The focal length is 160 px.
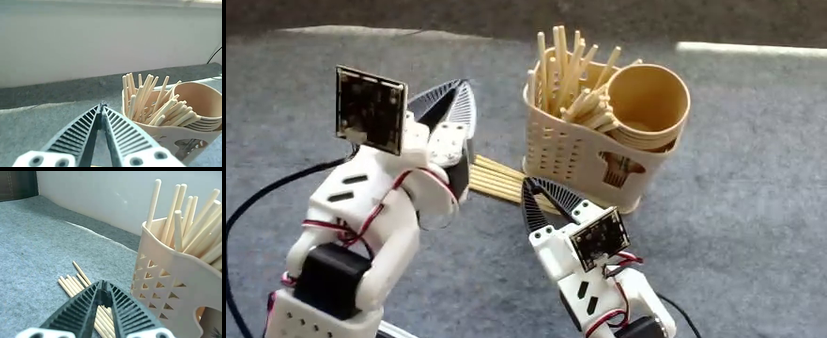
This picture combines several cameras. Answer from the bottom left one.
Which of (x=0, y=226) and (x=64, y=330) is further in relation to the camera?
(x=0, y=226)

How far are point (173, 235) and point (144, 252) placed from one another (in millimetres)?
44

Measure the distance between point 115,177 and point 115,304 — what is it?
45.2cm

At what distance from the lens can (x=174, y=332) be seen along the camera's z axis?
0.514ft

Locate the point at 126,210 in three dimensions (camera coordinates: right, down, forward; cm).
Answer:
(3.7, -13.9, 49.9)

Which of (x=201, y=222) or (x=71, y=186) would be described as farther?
(x=71, y=186)

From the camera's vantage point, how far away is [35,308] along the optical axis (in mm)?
239

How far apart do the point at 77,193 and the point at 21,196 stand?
269mm

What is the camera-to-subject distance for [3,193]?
61.4 centimetres

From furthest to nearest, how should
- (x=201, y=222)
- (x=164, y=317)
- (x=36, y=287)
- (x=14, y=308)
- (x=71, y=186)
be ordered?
(x=71, y=186) → (x=36, y=287) → (x=14, y=308) → (x=164, y=317) → (x=201, y=222)

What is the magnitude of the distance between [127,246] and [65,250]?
16.6 centimetres

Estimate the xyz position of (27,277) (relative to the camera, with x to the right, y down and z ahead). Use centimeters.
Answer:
(-16.1, 4.2, 28.8)

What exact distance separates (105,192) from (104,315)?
397 mm

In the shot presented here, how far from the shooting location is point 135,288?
7.50 inches

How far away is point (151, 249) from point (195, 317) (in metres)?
0.07

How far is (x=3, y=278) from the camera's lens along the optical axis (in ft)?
0.91

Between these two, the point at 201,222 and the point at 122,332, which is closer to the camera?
the point at 122,332

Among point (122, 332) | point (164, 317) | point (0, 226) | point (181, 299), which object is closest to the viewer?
point (122, 332)

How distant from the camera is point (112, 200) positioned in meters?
0.51

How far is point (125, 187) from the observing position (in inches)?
18.35

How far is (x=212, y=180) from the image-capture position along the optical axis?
34.7 centimetres

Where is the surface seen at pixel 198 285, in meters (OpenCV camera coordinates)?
(0.064, 0.024, 0.120)

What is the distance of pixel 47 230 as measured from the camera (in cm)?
44.8
